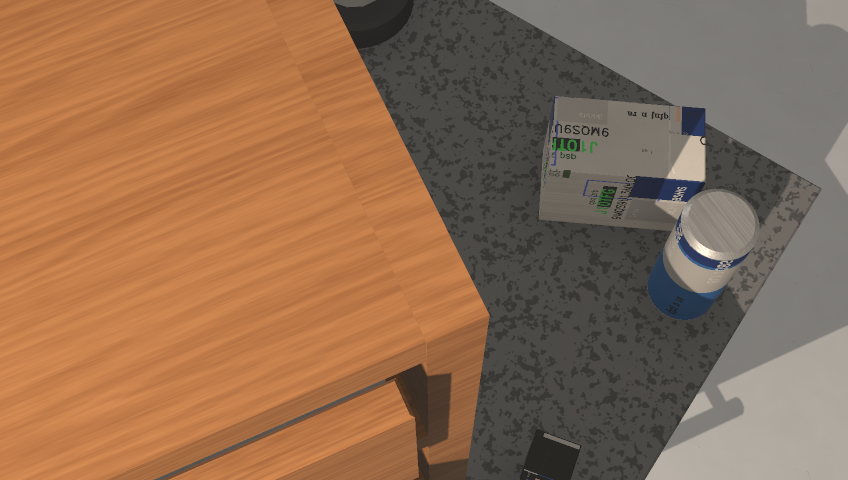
Query: From this vantage point, how far off is the can at column 702, row 253 in metres?
Result: 0.736 metres
Query: So how far away from us is the box at column 621, row 162 in this picture in metres?
Result: 0.805 metres
Query: What's the depth to the surface at column 648, row 165 in metres?
Result: 0.804 metres
Query: Please report the distance between the lens and the surface at column 118, row 373. Answer in metres.
Result: 0.273 metres
Query: Which has the larger depth value, the surface at column 304, row 94 or the surface at column 795, row 58?
Result: the surface at column 795, row 58
Query: Estimate the camera's range to the surface at column 689, row 471. Answer in metres.
Result: 1.451 metres
